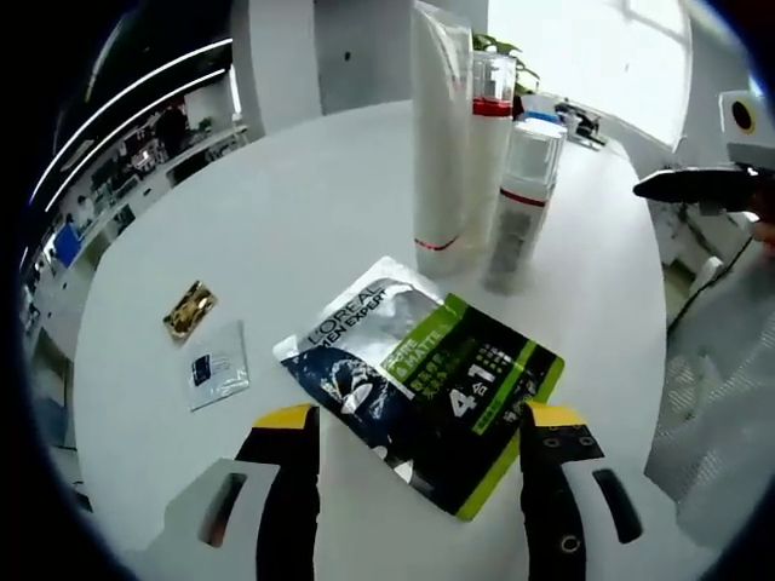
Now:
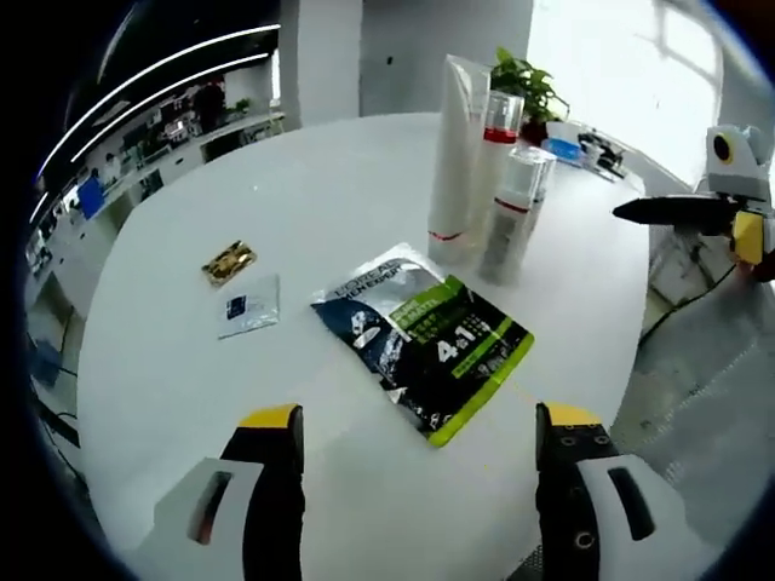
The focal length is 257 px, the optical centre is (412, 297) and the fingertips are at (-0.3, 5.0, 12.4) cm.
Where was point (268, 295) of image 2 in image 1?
[233, 350]
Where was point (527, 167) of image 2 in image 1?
[539, 144]
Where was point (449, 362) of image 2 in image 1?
[468, 416]
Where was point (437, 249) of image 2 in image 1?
[428, 260]
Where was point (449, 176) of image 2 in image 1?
[434, 166]
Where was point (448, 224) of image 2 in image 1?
[438, 228]
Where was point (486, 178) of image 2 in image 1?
[479, 162]
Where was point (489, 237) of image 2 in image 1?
[496, 240]
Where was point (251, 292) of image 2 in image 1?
[214, 348]
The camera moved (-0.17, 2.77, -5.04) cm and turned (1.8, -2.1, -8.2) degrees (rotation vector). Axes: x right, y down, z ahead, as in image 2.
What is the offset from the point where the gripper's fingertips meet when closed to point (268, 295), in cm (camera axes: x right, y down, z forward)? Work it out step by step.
Same point in image 1: (233, 350)
Lens distortion: too large to triangulate
Estimated depth: about 21.1 cm
Right of the camera: about -13.3 cm
Down from the camera: about -0.2 cm
Offset = (right, down, depth) - fingertips = (-13.3, -0.2, 21.1) - (-0.3, 5.0, 12.4) = (-13.0, -5.2, 8.7) cm
Would the fingertips close on that exact spot? no
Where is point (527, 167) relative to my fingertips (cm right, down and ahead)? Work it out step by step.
Same point in image 1: (539, 144)
Lens distortion: too large to triangulate
Estimated depth: about 15.4 cm
Right of the camera: about 8.3 cm
Down from the camera: about -9.4 cm
Offset = (right, down, depth) - fingertips = (8.3, -9.4, 15.4) - (-0.3, 5.0, 12.4) = (8.6, -14.4, 3.0) cm
Would the fingertips close on that exact spot? no
